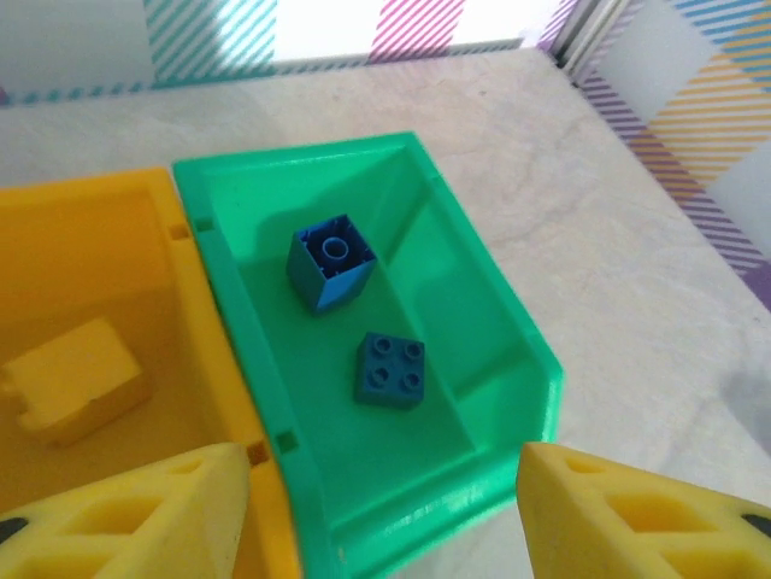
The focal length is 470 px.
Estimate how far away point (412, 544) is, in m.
0.188
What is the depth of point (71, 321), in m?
0.225
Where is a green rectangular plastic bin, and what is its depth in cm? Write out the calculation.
Pixel: (488, 326)
Endpoints: (325, 144), (453, 535)
Apparent size = √((453 - 325)² + (535 - 144)²) = 411 px
Actual size ≈ 18.1 cm
Distance = focal length × actual size / apparent size = 470 × 18.1 / 411 = 20.7 cm
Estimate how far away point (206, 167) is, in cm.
19.7
